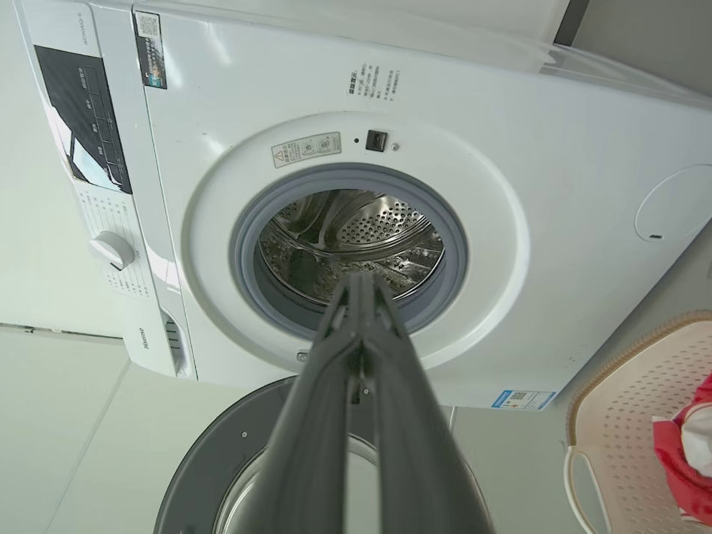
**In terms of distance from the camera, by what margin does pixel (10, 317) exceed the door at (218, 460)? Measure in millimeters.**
873 mm

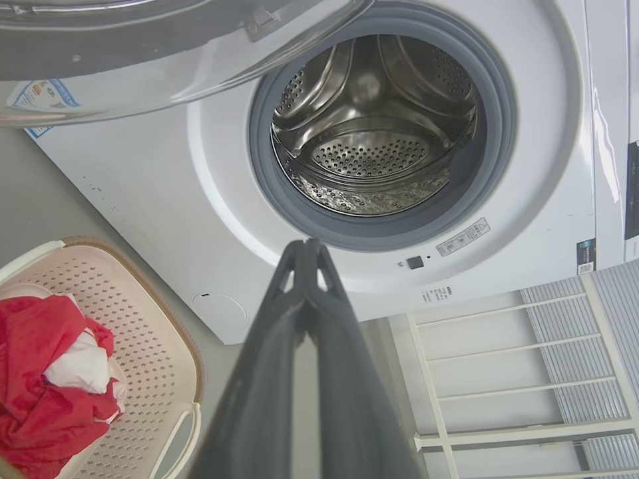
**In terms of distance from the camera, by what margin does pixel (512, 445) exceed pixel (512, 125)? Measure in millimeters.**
1038 mm

